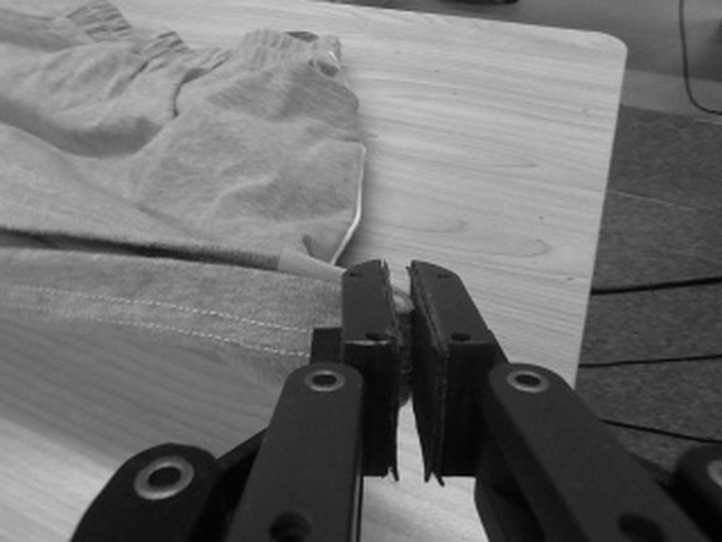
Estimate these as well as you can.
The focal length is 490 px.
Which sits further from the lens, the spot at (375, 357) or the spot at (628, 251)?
the spot at (628, 251)
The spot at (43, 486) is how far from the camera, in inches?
approximately 7.2 inches
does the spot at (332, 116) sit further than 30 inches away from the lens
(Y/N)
N
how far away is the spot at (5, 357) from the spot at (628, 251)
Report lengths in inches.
approximately 42.4 inches
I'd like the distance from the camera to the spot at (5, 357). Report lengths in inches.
approximately 8.7 inches
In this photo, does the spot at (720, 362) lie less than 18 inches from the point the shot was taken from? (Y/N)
N
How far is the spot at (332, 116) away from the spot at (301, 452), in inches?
approximately 10.8 inches
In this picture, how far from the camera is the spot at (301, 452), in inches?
approximately 2.2 inches
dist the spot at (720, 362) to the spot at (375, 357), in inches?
approximately 39.6 inches
